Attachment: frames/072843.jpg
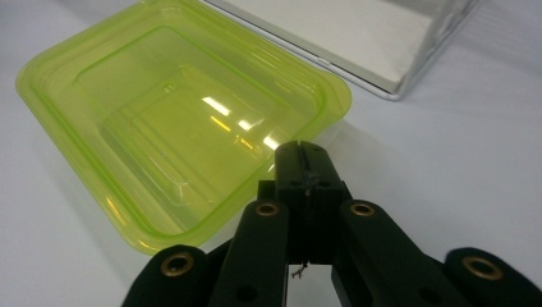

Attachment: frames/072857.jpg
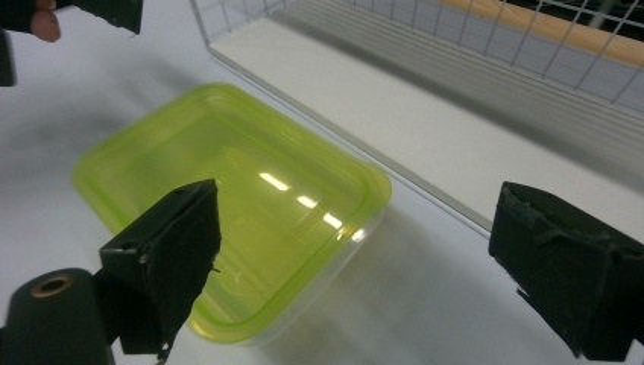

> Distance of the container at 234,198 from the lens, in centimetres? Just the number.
22.6
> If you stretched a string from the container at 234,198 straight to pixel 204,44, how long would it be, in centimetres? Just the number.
19.0
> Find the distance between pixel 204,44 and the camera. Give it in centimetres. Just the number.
32.9
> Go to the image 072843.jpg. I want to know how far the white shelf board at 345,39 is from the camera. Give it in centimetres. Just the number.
19.9
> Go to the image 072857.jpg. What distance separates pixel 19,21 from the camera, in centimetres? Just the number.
20.3
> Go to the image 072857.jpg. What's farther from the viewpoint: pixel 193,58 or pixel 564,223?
pixel 193,58
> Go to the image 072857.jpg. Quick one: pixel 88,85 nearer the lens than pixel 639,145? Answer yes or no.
no
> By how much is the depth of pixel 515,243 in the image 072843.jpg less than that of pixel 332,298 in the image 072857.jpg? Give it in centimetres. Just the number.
4.6
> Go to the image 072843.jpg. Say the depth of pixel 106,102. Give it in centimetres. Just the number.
19.6
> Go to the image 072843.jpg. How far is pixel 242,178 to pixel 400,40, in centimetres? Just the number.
14.7
